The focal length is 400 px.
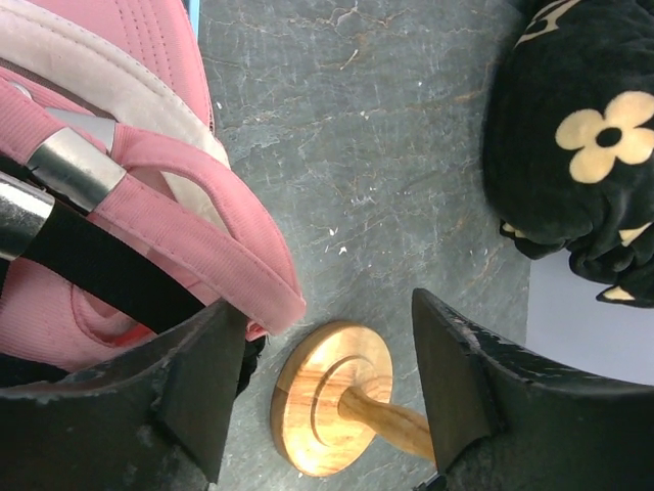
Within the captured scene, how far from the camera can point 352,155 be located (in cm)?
41.0

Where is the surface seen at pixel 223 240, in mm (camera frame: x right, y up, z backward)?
(-32, 1, -115)

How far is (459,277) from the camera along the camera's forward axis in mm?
580

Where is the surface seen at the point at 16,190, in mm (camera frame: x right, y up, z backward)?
(-76, 13, -95)

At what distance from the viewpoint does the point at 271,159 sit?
345mm

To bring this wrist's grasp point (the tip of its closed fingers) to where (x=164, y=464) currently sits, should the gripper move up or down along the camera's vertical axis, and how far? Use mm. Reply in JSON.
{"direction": "down", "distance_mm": 23}

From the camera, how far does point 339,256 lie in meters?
0.412

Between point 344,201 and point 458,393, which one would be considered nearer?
point 458,393

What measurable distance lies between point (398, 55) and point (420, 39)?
4.9 centimetres

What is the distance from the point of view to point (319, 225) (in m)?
0.389

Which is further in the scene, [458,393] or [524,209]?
[524,209]

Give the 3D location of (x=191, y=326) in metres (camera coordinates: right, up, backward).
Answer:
(-0.037, -0.021, -0.104)

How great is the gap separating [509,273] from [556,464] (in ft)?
2.280

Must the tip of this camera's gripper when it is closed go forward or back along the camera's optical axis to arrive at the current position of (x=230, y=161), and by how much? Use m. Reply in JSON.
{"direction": "forward", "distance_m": 0.170}

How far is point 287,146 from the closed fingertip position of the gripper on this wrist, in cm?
23.5

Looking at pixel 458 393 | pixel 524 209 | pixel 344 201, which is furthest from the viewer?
pixel 524 209

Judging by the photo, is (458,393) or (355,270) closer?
(458,393)

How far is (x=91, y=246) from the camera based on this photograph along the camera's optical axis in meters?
0.106

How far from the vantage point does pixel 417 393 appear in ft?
1.756

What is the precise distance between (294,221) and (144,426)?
30.6 centimetres

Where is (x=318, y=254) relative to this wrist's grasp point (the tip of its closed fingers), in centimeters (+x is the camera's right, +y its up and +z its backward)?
(-1.2, 1.0, -24.3)

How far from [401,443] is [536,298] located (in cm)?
55.9

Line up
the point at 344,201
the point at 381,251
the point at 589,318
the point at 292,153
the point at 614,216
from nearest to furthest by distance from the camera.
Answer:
the point at 292,153 → the point at 344,201 → the point at 381,251 → the point at 614,216 → the point at 589,318

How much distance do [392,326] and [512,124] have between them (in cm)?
31.6

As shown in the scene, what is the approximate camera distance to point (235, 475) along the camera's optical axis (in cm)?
35.0

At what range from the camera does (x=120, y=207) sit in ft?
0.357

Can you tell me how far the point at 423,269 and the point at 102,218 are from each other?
44.6cm
